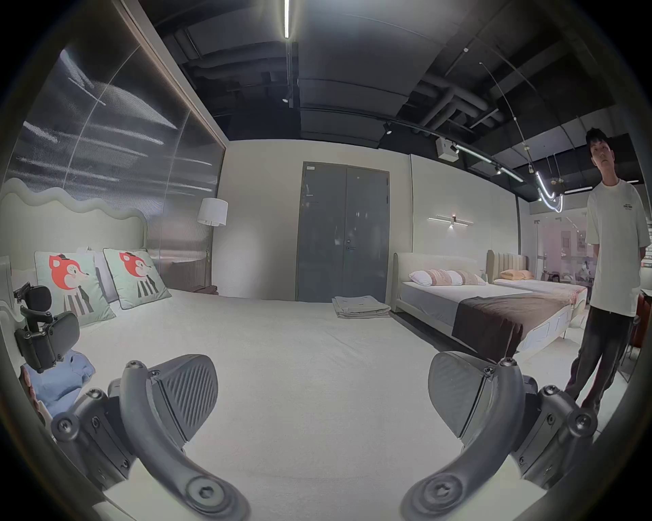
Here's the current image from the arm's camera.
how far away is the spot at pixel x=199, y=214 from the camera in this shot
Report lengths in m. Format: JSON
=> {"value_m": 2.0}
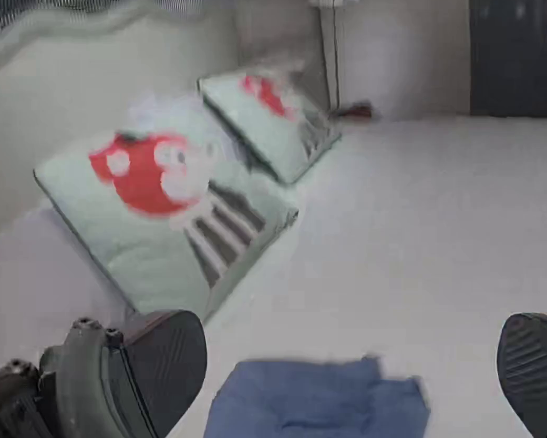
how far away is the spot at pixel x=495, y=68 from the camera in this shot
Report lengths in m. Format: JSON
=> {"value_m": 1.8}
